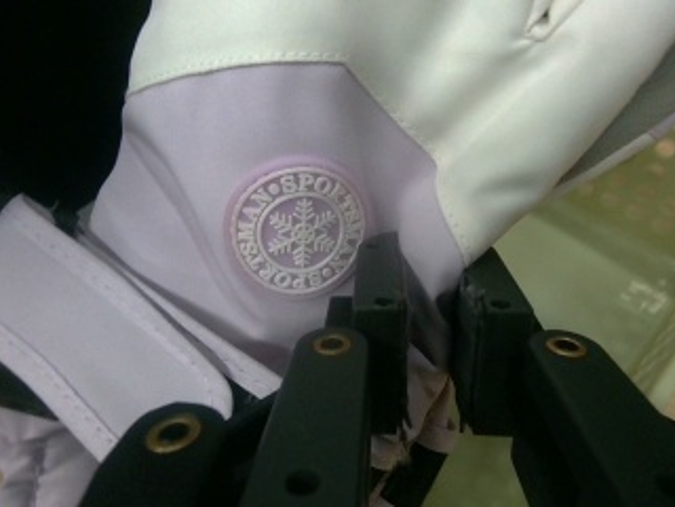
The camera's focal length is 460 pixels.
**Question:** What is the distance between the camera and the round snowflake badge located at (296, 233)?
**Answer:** 0.090 m

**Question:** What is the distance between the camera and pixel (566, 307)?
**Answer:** 0.242 m

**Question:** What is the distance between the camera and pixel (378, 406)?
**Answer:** 0.077 m

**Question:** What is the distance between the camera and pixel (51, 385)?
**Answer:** 0.099 m

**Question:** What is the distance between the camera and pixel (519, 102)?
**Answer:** 0.079 m

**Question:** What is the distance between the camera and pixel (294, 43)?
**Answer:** 0.082 m

